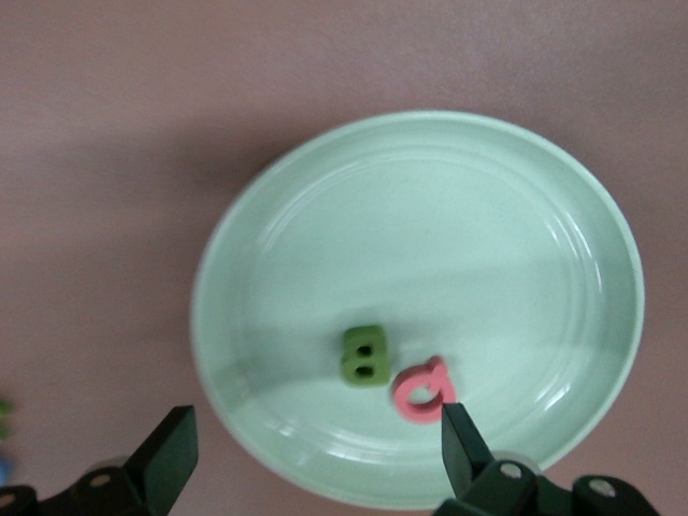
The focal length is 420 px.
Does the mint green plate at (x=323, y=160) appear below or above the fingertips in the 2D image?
above

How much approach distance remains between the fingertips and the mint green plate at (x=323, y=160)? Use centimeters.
1.9

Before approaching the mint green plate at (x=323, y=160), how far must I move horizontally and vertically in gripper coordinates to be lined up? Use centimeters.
0.1 right and 9.9 up

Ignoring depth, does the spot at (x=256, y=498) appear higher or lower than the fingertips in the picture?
lower

